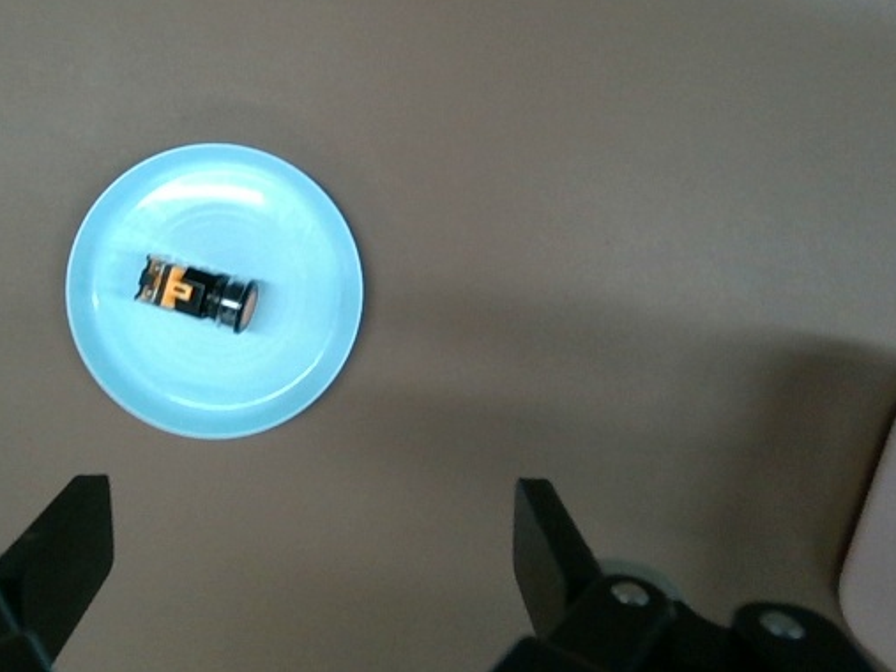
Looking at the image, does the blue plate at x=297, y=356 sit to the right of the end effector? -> No.
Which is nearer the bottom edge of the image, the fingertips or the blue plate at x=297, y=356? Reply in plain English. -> The fingertips are nearer the bottom of the image than the blue plate at x=297, y=356.
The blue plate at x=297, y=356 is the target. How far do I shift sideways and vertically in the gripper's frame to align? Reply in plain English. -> The sideways and vertical offset from the gripper's axis to the blue plate at x=297, y=356 is 28 mm left and 27 mm down.
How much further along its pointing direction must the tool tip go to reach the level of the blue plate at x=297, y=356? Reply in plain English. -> Moving straight along its axis, the tool tip reaches the level of the blue plate at x=297, y=356 after 280 mm.
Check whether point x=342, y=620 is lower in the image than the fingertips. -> Yes.
